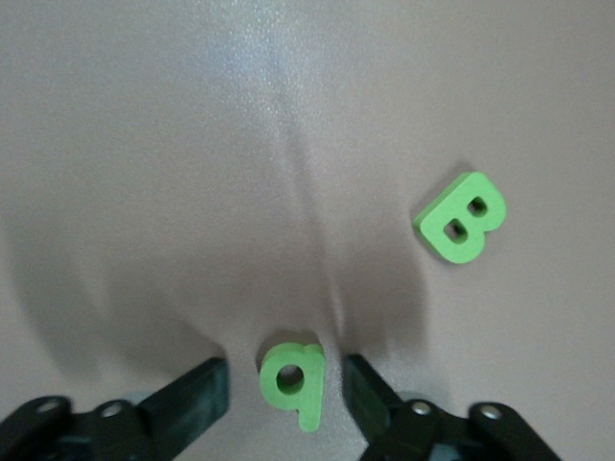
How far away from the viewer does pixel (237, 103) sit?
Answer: The depth of pixel (237, 103) is 13.3 centimeters.
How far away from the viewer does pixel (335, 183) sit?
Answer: The depth of pixel (335, 183) is 13.9 centimeters.
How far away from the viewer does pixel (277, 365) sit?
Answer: The depth of pixel (277, 365) is 13.8 centimeters.
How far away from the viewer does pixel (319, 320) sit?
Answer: The depth of pixel (319, 320) is 14.4 centimeters.
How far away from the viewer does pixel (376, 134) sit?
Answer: The depth of pixel (376, 134) is 13.8 centimeters.
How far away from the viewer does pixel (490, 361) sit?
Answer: The depth of pixel (490, 361) is 15.2 centimeters.
